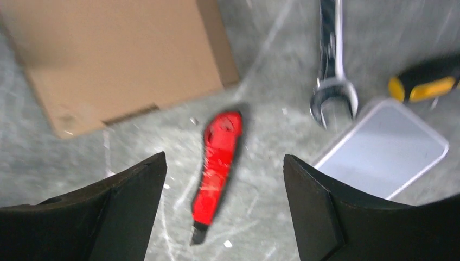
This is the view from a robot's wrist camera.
Would the NumPy slice img[:, img.shape[1] // 2:] include the part of the box @ (120, 58)?
no
If you were aiming the camera, would you swing it left or right to put the yellow-black handle dead centre?
right
If a conveyor moved the yellow-black handle sideways until it reached the gripper, would it carry the yellow-black handle left or right in the camera image?
left
